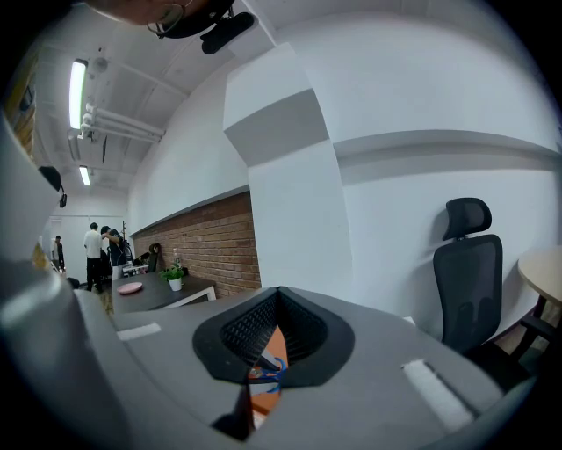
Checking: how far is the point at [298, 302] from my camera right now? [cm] 7.6 centimeters, roughly.
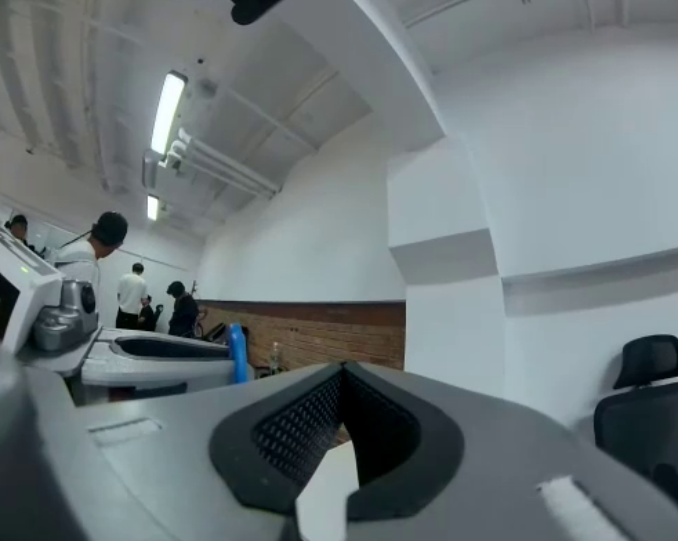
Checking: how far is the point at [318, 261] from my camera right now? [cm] 152.6 centimeters, roughly.
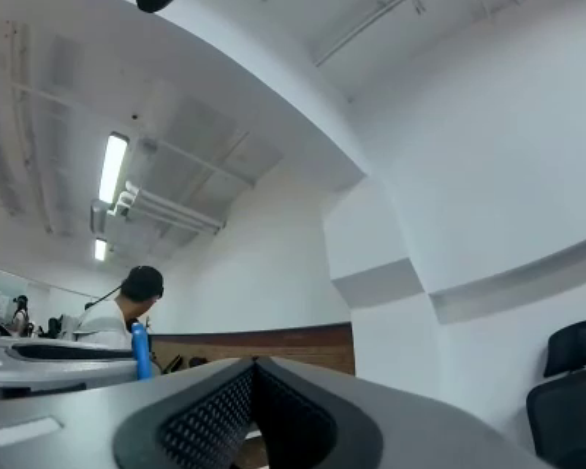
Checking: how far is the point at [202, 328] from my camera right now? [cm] 236.2 centimeters, roughly.
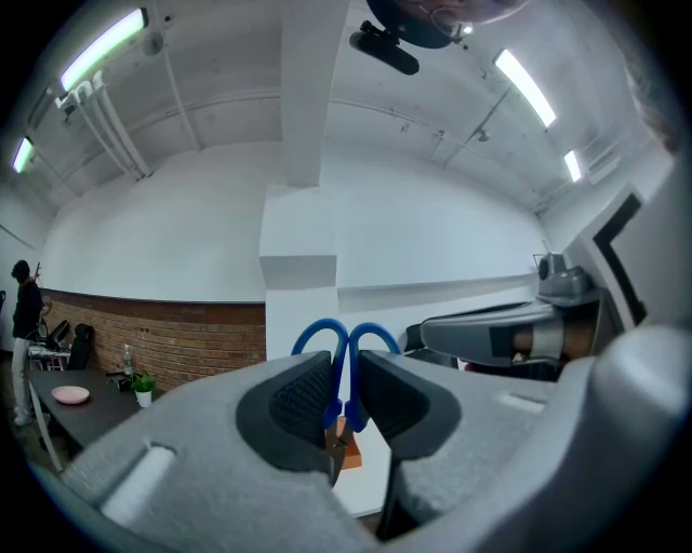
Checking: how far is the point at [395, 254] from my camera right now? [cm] 114.0 centimeters, roughly.
